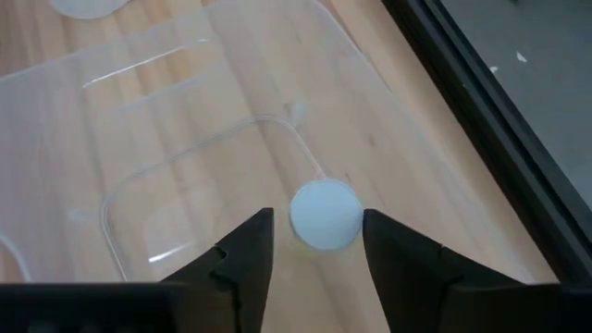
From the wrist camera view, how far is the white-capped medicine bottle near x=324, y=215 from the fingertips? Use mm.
3

